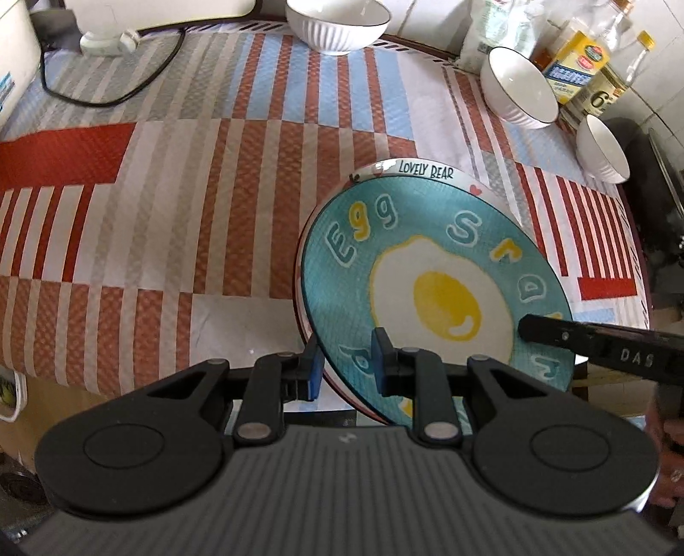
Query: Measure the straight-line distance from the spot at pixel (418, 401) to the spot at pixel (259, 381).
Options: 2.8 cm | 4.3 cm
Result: 4.3 cm
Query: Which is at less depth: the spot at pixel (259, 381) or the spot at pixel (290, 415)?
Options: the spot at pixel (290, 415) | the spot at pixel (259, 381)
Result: the spot at pixel (259, 381)
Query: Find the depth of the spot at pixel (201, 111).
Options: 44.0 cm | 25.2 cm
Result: 25.2 cm
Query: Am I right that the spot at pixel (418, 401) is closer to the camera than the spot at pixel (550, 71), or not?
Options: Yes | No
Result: Yes
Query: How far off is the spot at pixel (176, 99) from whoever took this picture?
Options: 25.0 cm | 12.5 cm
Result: 25.0 cm
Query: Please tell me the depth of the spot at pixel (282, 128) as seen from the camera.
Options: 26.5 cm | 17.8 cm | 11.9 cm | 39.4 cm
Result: 26.5 cm
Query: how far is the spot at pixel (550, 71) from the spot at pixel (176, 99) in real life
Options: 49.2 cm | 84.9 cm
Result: 49.2 cm
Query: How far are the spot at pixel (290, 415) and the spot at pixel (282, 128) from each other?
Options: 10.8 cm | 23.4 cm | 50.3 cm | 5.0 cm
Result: 23.4 cm
